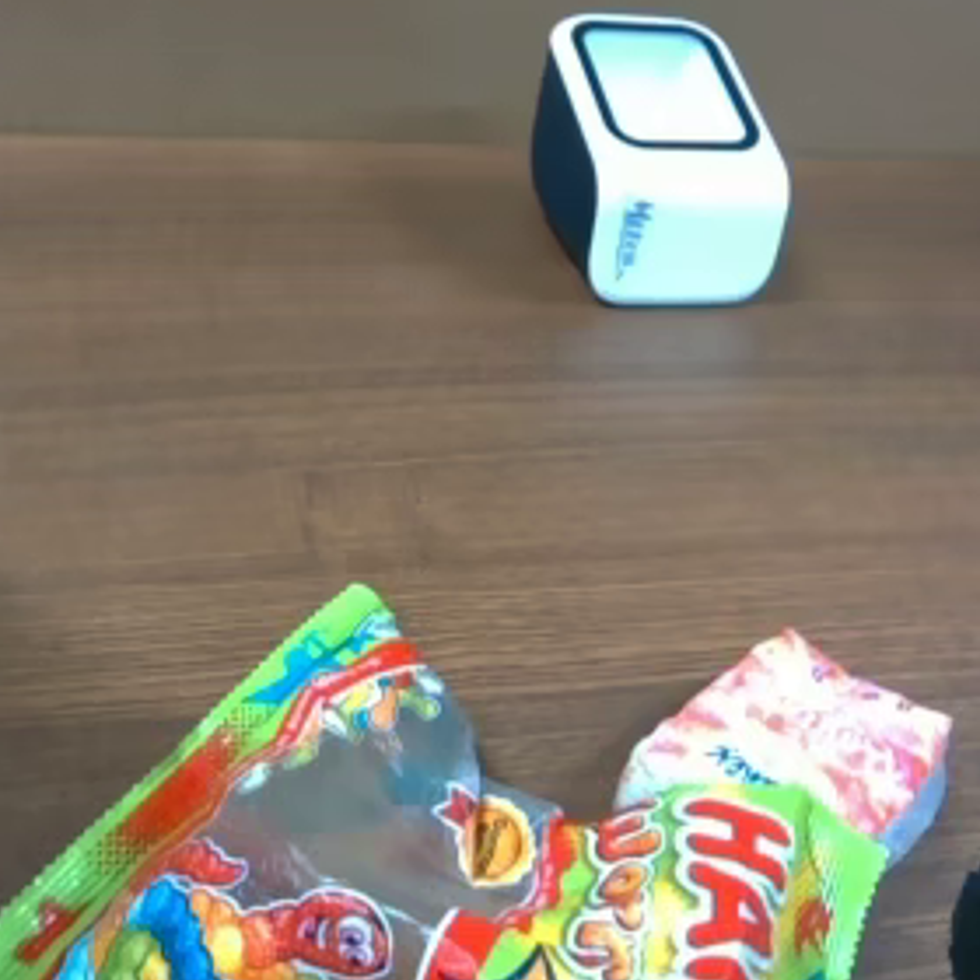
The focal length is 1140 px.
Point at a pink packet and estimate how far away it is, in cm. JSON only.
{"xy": [796, 740], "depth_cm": 27.6}
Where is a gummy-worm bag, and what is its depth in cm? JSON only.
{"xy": [253, 932], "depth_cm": 20.7}
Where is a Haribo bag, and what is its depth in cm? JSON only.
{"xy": [708, 967], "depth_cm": 20.2}
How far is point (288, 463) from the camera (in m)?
0.389
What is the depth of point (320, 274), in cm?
49.0
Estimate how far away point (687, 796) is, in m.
0.235
